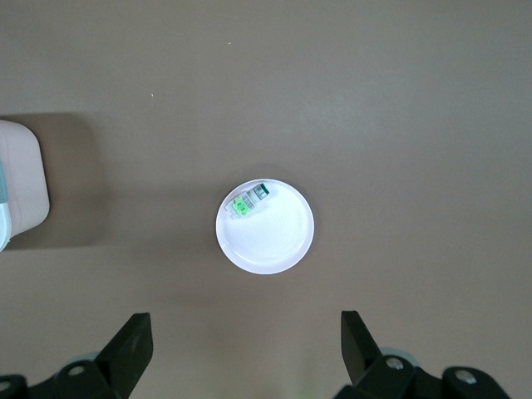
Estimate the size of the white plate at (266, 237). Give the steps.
Real size ≈ 18.5 cm
Edge pixels: (215, 226), (313, 226)
Apparent size = 313 - 215 = 98 px
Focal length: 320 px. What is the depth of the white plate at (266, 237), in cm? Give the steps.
Distance = focal length · real size / apparent size = 320 · 18.5 / 98 = 60.4 cm
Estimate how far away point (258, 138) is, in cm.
59.5
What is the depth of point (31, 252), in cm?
63.9
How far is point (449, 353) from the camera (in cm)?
66.4
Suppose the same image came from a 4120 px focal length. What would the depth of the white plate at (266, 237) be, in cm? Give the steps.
Distance = focal length · real size / apparent size = 4120 · 18.5 / 98 = 777.8 cm
